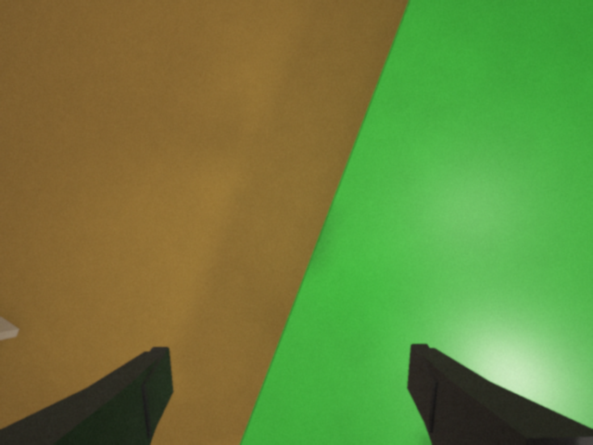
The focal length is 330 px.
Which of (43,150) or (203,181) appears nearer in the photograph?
(203,181)

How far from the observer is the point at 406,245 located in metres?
0.229

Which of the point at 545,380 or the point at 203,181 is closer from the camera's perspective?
the point at 545,380

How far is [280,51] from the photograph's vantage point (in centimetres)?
108.1

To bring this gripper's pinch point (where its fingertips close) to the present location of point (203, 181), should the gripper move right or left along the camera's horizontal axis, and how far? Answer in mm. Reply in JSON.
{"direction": "left", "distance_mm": 316}

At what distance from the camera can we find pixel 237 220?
1.065m

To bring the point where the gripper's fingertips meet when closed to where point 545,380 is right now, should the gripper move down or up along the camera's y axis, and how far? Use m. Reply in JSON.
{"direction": "down", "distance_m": 0.048}

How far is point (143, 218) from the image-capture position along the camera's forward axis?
1163 millimetres

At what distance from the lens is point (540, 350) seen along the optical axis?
0.202 metres

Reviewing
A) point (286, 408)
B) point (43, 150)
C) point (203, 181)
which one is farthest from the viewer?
point (43, 150)

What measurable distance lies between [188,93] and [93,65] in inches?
18.57

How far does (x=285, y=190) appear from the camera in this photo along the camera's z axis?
3.380 feet

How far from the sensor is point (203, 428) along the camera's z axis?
102.9 centimetres

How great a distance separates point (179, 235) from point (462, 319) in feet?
3.405

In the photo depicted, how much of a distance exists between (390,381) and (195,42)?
129.1cm

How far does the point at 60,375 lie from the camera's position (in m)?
1.195

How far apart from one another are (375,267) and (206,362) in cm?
97.9

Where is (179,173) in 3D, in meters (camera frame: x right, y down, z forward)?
(-0.410, -0.170, 1.141)

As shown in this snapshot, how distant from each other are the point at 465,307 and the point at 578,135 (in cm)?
13.0

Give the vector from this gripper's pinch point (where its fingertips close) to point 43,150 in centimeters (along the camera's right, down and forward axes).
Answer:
(-102.6, -34.0, 121.4)

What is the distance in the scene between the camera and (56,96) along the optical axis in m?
1.331

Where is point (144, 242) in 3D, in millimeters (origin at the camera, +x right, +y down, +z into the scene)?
(-539, 70, 1153)

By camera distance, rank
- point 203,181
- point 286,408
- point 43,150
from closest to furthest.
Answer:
point 286,408 < point 203,181 < point 43,150

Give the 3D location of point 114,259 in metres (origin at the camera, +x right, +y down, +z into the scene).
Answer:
(-0.659, 0.132, 1.180)

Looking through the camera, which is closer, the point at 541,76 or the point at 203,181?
the point at 541,76

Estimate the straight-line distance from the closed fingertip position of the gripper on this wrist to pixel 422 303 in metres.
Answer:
0.144

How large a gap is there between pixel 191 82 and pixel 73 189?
621 millimetres
